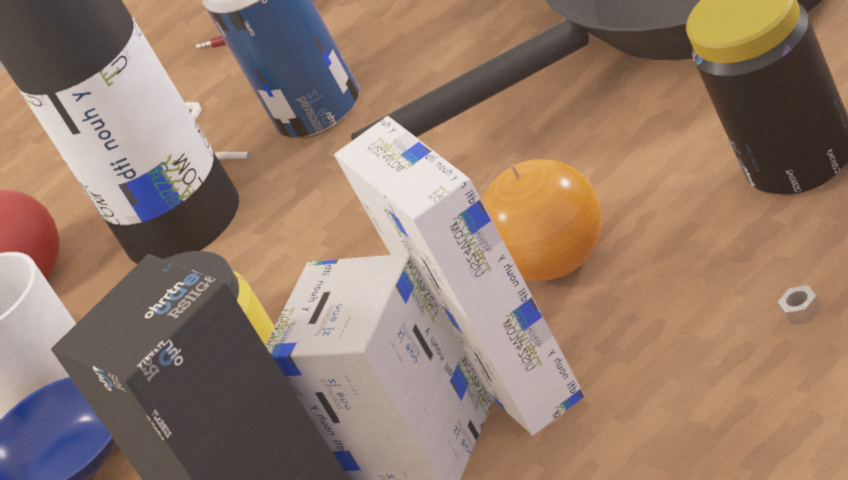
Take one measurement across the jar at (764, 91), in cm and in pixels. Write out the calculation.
Real size ~ 6.8 cm
Edge pixels: (716, 111), (827, 66)
Size in pixels = sqrt((827 - 716)**2 + (111 - 66)**2) = 120 px
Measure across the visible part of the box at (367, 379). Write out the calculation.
Real size ~ 9.6 cm
Edge pixels: (308, 413), (453, 331)
Size in pixels = sqrt((453 - 308)**2 + (413 - 331)**2) = 167 px
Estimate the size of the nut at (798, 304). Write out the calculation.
Real size ~ 2.0 cm
Edge pixels: (782, 312), (816, 297)
Size in pixels = sqrt((816 - 782)**2 + (312 - 297)**2) = 37 px
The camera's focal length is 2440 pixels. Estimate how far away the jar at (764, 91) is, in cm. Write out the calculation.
Distance from the camera = focal length * real size / size in pixels = 2440 * 6.8 / 120 = 138.3 cm
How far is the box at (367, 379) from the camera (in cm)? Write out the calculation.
Distance from the camera = focal length * real size / size in pixels = 2440 * 9.6 / 167 = 140.3 cm
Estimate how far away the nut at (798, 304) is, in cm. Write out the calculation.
Distance from the camera = focal length * real size / size in pixels = 2440 * 2.0 / 37 = 131.9 cm
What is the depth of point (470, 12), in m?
1.732
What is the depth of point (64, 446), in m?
1.538
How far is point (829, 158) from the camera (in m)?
1.414
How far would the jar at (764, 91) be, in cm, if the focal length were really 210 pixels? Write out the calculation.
Distance from the camera = focal length * real size / size in pixels = 210 * 6.8 / 120 = 11.9 cm
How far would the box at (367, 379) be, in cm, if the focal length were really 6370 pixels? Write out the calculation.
Distance from the camera = focal length * real size / size in pixels = 6370 * 9.6 / 167 = 366.2 cm
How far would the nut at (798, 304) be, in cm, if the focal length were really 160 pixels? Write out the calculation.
Distance from the camera = focal length * real size / size in pixels = 160 * 2.0 / 37 = 8.6 cm
